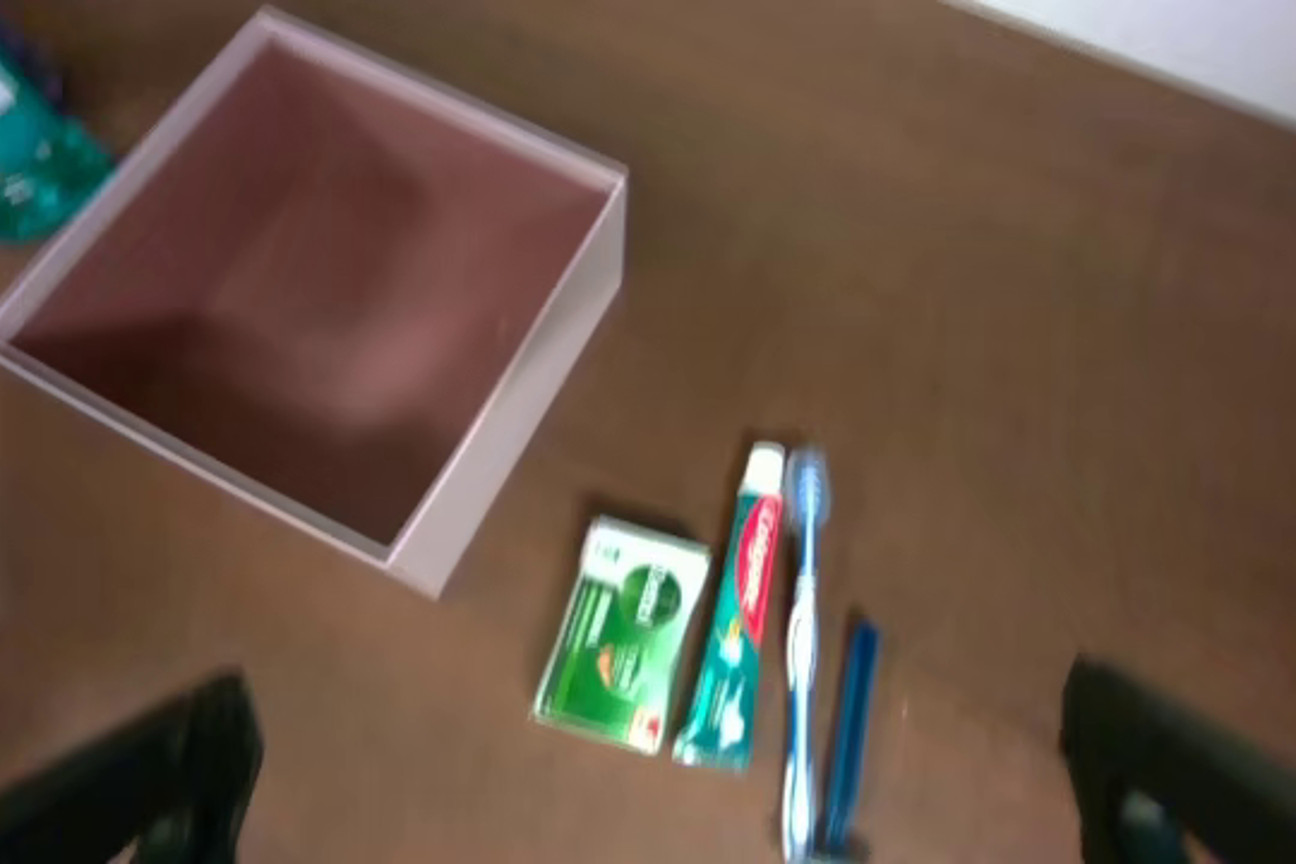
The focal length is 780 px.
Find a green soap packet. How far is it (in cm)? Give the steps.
Pixel: (608, 675)
Opposite edges: (594, 735), (654, 532)
Size in the image = √((654 − 594)² + (735 − 532)²) = 212 px
Actual size ≈ 9.0 cm
Distance = focal length × actual size ÷ size in the image = 780 × 9.0 ÷ 212 = 33.1 cm
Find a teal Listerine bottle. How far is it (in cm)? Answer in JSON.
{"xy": [10, 166], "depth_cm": 38.3}
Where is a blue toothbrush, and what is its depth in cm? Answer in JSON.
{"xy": [807, 466], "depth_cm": 37.5}
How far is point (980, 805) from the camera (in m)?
0.348
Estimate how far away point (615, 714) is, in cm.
32.8
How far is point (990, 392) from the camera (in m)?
0.414
